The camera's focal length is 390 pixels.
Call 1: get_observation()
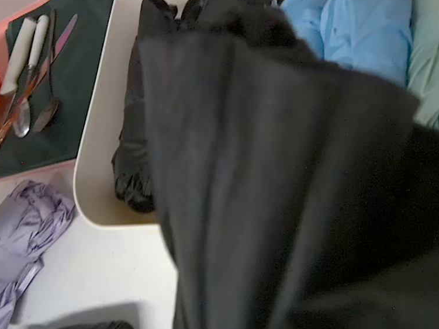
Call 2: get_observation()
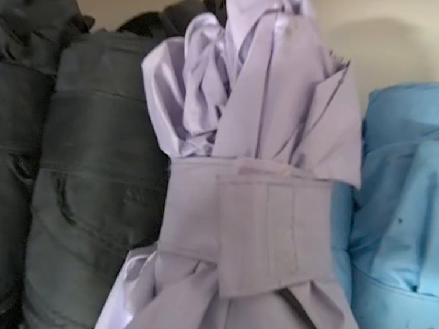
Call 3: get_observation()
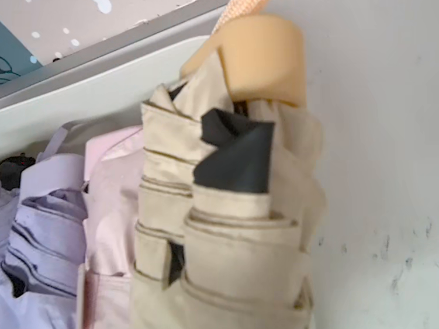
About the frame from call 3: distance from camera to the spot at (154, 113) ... 112 mm
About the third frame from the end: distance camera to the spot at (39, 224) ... 402 mm
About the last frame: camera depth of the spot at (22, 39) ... 455 mm
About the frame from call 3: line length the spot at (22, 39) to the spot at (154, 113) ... 418 mm
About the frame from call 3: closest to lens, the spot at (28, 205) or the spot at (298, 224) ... the spot at (298, 224)
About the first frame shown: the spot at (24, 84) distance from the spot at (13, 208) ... 221 mm
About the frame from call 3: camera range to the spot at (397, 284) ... 244 mm
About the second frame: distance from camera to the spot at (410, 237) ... 153 mm
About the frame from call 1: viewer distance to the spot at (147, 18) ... 351 mm
